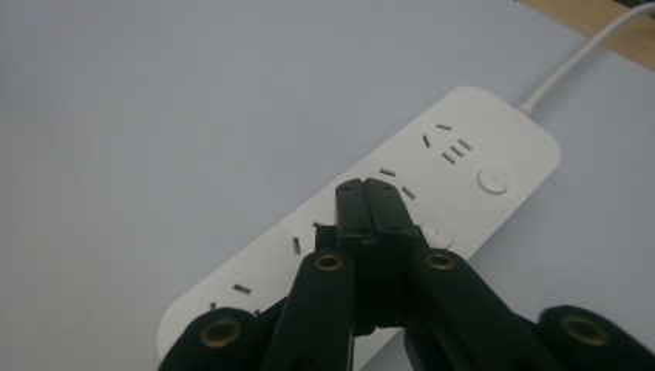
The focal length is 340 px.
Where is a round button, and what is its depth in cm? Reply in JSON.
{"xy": [492, 175], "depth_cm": 16.0}
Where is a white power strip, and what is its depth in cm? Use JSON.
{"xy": [471, 156], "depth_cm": 16.7}
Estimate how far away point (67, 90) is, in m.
0.23
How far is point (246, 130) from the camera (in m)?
0.21
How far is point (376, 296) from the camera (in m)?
0.07
